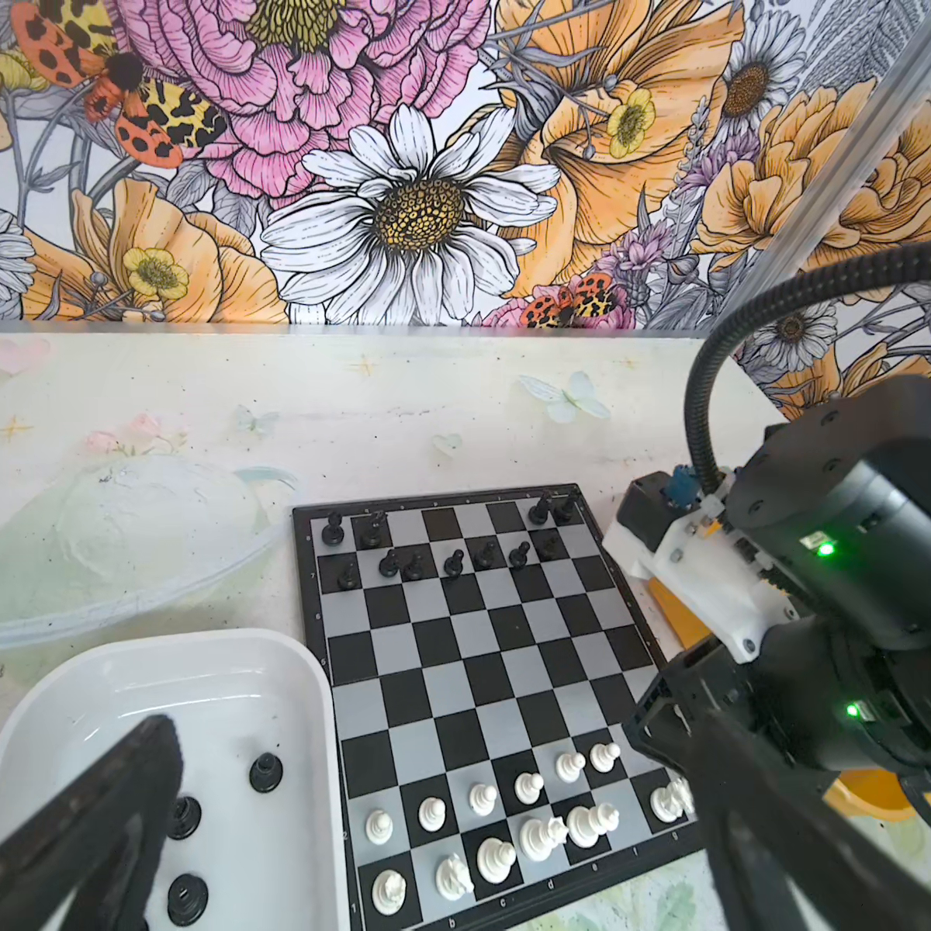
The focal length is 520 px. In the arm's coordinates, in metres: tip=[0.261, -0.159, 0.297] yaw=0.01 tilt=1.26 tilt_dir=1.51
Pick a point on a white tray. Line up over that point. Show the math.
White tray: pixel (241, 693)
Spot straight below the gripper: (328, 909)
Gap right in the image ≈ -0.068 m
Gap up in the image ≈ 0.108 m
Image right, in the arm's axes = (cos(yaw), sin(yaw)) = (cos(0.01), sin(0.01)) = (1.000, 0.010)
Image up, in the arm's axes = (-sin(yaw), cos(yaw)) = (-0.010, 1.000)
Move = gap right × image right + gap up × image up = -0.068 × (1.000, 0.010) + 0.108 × (-0.010, 1.000) = (-0.069, 0.107) m
Goal = tip + move = (0.261, -0.159) + (-0.069, 0.107) = (0.192, -0.052) m
Distance to move = √((-0.069)² + 0.107²) = 0.127 m
Lined up before the move (within 0.02 m)? 0.127 ≥ 0.02, so no
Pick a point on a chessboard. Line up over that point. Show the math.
Chessboard: pixel (489, 670)
Spot straight below the gripper: (328, 909)
Gap right in the image ≈ 0.104 m
Gap up in the image ≈ 0.134 m
Image right, in the arm's axes = (cos(yaw), sin(yaw)) = (cos(0.01), sin(0.01)) = (1.000, 0.010)
Image up, in the arm's axes = (-sin(yaw), cos(yaw)) = (-0.010, 1.000)
Move = gap right × image right + gap up × image up = 0.104 × (1.000, 0.010) + 0.134 × (-0.010, 1.000) = (0.103, 0.135) m
Goal = tip + move = (0.261, -0.159) + (0.103, 0.135) = (0.364, -0.024) m
Distance to move = √(0.103² + 0.135²) = 0.170 m
Lined up before the move (within 0.02 m)? 0.170 ≥ 0.02, so no
